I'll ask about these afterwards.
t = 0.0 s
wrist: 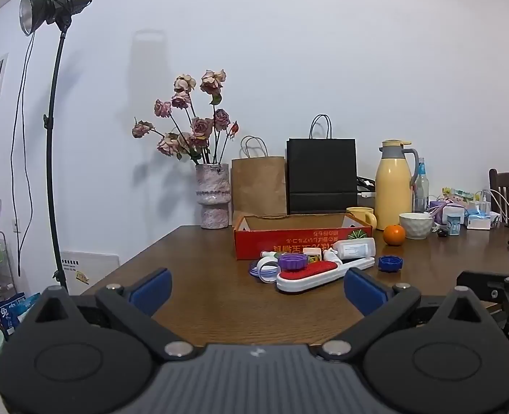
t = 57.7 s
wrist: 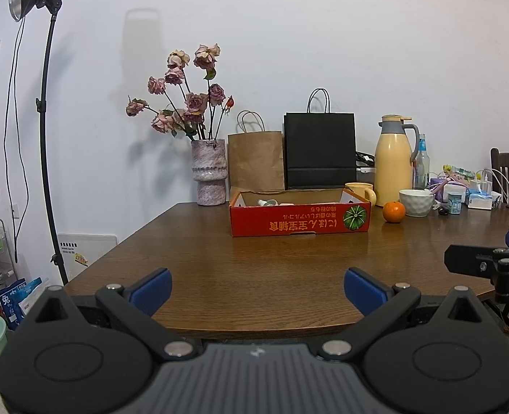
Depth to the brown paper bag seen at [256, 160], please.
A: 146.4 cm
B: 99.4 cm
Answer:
B
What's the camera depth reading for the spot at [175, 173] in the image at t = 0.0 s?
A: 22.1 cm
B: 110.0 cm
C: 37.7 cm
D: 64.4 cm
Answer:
B
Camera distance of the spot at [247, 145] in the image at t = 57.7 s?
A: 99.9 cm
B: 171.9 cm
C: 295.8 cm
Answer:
A
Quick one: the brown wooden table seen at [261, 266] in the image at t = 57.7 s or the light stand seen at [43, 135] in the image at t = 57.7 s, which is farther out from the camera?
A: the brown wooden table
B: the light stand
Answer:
B
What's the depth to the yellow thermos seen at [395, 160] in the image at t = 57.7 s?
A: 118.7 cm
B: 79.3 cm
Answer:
B
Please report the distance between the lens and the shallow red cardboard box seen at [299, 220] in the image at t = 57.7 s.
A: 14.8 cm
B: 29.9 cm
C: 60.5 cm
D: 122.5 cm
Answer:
C
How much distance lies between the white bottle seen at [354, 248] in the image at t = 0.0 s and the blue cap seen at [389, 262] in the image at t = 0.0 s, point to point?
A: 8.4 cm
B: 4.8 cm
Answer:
A
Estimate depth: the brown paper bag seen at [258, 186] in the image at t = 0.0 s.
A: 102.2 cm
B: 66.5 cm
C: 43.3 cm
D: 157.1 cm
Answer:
A
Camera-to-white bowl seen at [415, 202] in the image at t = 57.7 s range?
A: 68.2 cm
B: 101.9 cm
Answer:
A
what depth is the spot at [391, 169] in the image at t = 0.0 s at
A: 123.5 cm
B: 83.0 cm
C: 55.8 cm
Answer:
B
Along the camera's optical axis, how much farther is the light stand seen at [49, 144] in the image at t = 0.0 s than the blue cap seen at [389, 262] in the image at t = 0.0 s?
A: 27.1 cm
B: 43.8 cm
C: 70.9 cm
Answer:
A
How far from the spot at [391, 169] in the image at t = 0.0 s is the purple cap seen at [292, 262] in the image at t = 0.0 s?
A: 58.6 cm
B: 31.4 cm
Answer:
A
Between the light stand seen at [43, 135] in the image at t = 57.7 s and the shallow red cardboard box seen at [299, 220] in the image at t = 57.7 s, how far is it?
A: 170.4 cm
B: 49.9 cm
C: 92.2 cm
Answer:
C
